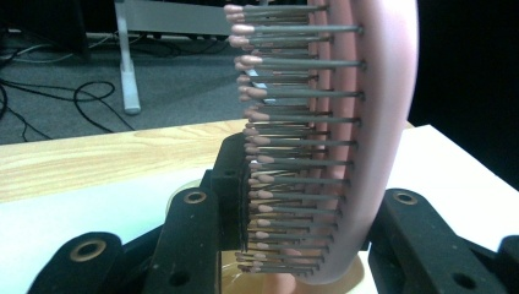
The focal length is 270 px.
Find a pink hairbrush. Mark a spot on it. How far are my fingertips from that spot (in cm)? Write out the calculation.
Where the fingertips would meet: pixel (282, 164), depth: about 11.4 cm
Pink hairbrush: pixel (367, 123), depth: about 6.0 cm
Ahead = object depth - fingertip depth = 6.0 - 11.4 = -5.4 cm
Right of the fingertips: about 1.5 cm
Down from the fingertips: about -1.3 cm
Straight-line distance = sqrt(ahead^2 + right^2 + down^2) = sqrt((-5.4)^2 + 1.5^2 + (-1.3)^2) = 5.8 cm
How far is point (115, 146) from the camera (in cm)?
31.3
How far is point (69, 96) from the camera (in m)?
1.25
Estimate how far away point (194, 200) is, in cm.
7.6
